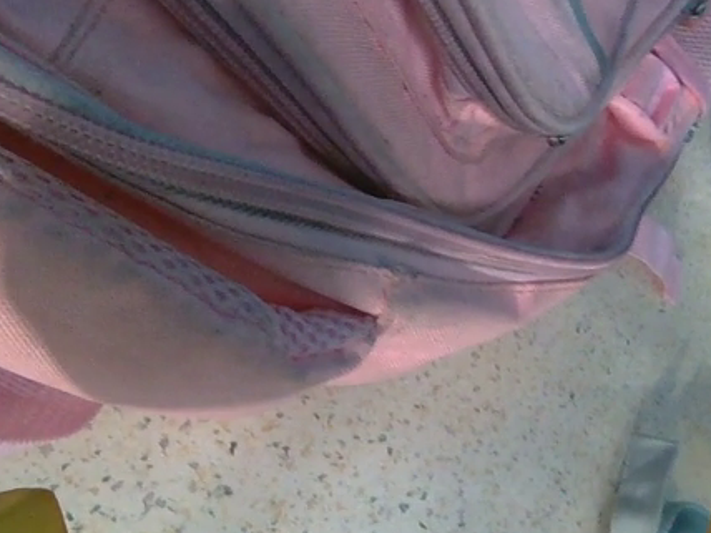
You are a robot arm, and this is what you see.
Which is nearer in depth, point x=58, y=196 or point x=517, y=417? Point x=58, y=196
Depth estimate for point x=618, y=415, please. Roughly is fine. Approximately 31 cm
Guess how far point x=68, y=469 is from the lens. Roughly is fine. Approximately 15 cm
